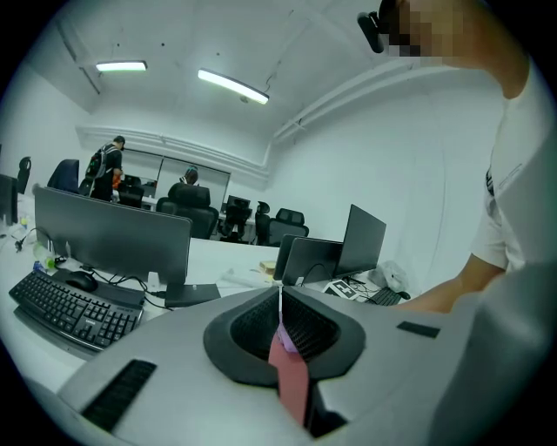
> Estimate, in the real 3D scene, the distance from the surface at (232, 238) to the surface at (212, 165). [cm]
~194.5 centimeters.
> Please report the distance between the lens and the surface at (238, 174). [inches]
~130.8 inches.
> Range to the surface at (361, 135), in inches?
~54.6 inches.
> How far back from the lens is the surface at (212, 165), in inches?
~116.8 inches.
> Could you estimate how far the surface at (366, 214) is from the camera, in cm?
~65.3 centimeters.
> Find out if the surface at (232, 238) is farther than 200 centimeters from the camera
Yep.
